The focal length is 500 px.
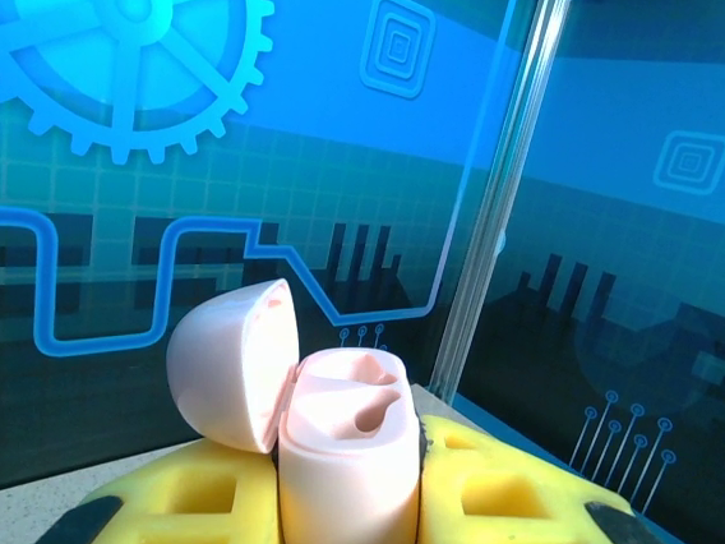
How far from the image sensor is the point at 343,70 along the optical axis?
60.3cm

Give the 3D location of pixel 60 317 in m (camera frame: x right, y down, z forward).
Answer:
(-0.302, 0.045, 0.483)

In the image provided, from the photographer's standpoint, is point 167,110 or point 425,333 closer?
point 167,110

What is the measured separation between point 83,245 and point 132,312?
0.092 metres

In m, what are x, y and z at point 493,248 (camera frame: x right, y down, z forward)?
(0.226, -0.041, 0.868)

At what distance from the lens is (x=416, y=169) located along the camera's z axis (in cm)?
74.1

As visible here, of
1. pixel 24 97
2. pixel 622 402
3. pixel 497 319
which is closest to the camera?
pixel 24 97

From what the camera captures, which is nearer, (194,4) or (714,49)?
(194,4)

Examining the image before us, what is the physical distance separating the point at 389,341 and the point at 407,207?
22.9 centimetres

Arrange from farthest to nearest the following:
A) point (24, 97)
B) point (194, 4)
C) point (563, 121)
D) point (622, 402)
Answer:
point (563, 121), point (622, 402), point (194, 4), point (24, 97)

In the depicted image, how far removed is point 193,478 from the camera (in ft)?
0.220

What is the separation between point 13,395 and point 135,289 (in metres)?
0.153

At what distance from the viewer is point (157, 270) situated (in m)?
0.534

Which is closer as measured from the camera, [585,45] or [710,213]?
[710,213]

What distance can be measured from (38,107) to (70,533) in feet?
1.544

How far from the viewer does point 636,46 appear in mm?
706

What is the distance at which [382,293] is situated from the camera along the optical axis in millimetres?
784

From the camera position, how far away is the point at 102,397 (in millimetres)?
539

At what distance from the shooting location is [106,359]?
1.734 feet

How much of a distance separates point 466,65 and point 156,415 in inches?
25.27

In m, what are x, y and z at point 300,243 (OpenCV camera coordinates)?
(-0.081, -0.038, 0.650)

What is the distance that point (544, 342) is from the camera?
2.692ft

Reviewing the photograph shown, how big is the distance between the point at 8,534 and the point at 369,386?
0.548 m
